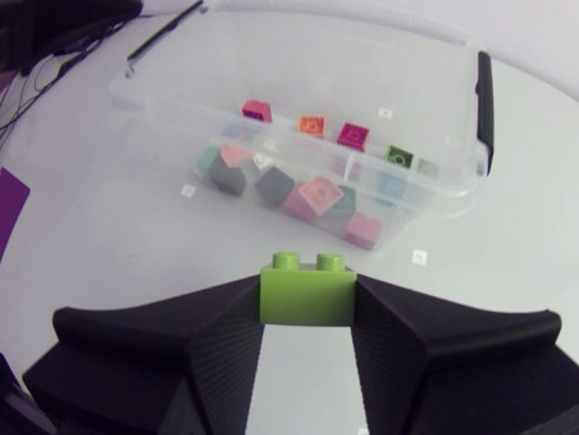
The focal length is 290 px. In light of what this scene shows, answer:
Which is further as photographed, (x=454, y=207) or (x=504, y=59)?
(x=504, y=59)

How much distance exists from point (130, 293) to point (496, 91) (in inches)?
24.84

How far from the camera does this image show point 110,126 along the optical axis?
42.7cm

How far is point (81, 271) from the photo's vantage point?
31.9cm

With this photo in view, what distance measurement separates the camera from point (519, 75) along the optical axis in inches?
15.56

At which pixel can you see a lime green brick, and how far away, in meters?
(308, 289), 0.093 meters

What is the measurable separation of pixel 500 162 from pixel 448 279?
193 mm

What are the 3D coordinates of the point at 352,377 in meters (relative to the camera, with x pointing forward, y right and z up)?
(0.244, 0.058, -0.154)

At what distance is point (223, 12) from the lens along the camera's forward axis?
0.850 feet

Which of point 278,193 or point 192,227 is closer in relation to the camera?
point 278,193

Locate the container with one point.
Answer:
[171,95]

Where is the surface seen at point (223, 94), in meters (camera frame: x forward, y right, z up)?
(0.327, -0.082, 0.148)

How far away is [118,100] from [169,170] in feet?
0.600

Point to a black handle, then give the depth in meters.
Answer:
(486,95), 0.142 meters

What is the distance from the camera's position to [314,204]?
0.800 ft

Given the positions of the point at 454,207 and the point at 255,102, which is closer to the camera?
the point at 454,207

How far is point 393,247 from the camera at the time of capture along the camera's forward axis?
11.54 inches

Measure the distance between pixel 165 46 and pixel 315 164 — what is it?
0.659 feet

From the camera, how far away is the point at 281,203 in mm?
284

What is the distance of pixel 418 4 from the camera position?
40.7cm
